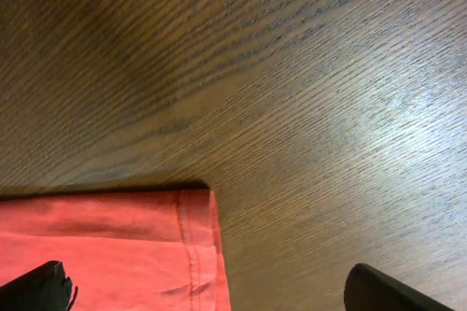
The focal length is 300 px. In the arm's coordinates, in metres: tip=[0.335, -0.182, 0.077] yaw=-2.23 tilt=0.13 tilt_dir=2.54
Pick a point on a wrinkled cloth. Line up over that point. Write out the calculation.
Wrinkled cloth: at (135, 244)
Going straight down, the gripper lands at: (206, 148)
Gap right in the picture ≈ -0.046 m
Gap up in the picture ≈ -0.067 m
Picture right, in the arm's axes = (cos(yaw), sin(yaw)) = (cos(-2.23), sin(-2.23)) = (-0.612, -0.790)
Picture up, in the arm's axes = (-sin(yaw), cos(yaw)) = (0.790, -0.612)
Move = gap right × picture right + gap up × picture up = -0.046 × (-0.612, -0.790) + (-0.067) × (0.790, -0.612) = (-0.025, 0.077) m
New position = tip + move = (0.335, -0.182) + (-0.025, 0.077) = (0.310, -0.105) m
Distance to move = √((-0.025)² + 0.077²) = 0.081 m
Lined up before moving (within 0.02 m)? 0.081 ≥ 0.02, so no
